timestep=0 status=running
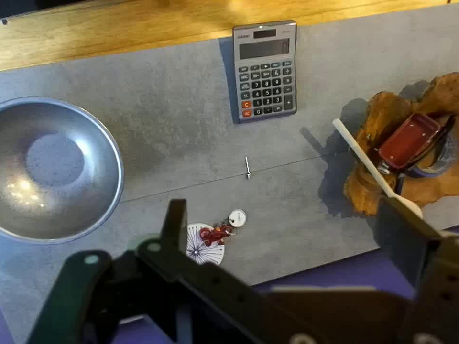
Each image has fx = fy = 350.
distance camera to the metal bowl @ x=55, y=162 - 50.4 cm
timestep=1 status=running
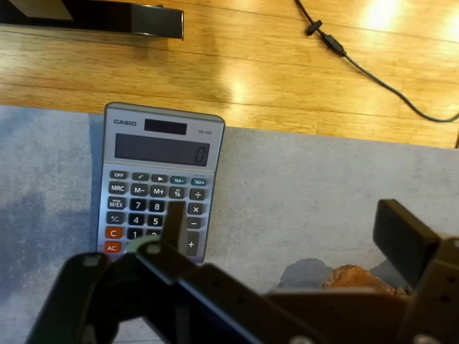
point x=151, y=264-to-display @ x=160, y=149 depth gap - 20.2 cm
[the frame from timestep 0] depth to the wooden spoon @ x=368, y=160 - 58.0 cm
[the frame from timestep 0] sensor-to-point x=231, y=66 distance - 55.2 cm
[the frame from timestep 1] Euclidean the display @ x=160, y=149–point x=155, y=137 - 1.2 cm
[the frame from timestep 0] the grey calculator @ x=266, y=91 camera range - 56.4 cm
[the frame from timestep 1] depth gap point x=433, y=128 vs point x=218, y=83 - 6.5 cm
